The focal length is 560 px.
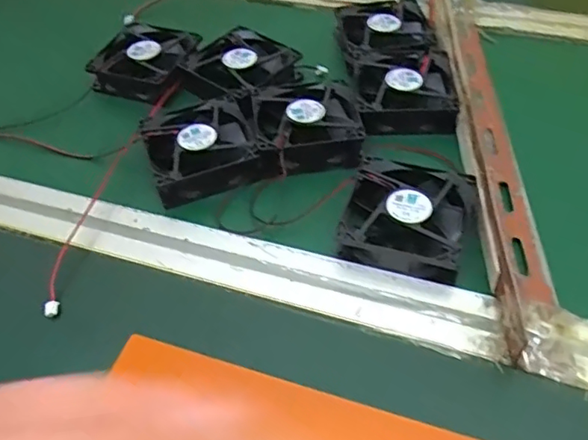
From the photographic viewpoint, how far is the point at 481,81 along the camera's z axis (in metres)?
0.480

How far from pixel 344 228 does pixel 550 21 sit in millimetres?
337

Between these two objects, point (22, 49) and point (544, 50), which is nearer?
point (544, 50)

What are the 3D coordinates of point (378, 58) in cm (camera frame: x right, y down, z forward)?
(7.3, -14.0, 48.9)

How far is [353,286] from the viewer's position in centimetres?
36.2

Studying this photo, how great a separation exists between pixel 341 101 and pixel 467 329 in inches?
8.37

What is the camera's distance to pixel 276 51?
493 millimetres

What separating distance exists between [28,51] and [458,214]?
80.8 cm

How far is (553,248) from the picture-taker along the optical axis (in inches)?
21.49

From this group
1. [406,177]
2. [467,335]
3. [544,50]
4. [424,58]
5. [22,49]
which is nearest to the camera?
[467,335]

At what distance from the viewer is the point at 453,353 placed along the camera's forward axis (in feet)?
1.066

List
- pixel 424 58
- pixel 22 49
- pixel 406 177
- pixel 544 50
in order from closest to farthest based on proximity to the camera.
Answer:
pixel 406 177
pixel 424 58
pixel 544 50
pixel 22 49

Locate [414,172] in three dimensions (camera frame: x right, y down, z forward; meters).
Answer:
(0.085, -0.034, 0.400)

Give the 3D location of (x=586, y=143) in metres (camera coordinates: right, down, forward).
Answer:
(0.281, -0.074, 0.544)

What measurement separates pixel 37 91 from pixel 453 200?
87.9cm

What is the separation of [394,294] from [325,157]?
0.404 ft

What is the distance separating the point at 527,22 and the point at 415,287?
325 millimetres

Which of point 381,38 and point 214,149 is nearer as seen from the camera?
point 214,149

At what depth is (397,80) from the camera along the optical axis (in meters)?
0.455

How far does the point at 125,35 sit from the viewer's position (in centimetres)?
53.4

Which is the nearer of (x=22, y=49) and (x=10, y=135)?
(x=10, y=135)

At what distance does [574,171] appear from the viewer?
548 millimetres

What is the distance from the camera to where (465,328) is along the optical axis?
0.335 metres
